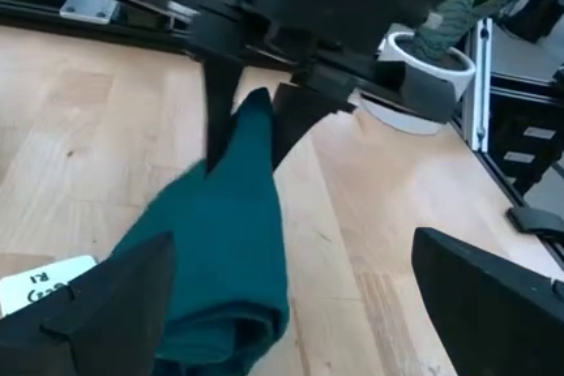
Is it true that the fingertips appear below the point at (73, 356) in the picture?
No
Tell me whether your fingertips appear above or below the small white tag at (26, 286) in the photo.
Above
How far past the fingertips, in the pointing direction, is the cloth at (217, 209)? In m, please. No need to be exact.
~0.07 meters
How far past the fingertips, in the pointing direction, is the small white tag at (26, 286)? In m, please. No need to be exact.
~0.09 meters
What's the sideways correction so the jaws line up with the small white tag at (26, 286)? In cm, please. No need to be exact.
13 centimeters left
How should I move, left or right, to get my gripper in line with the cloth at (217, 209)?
Left
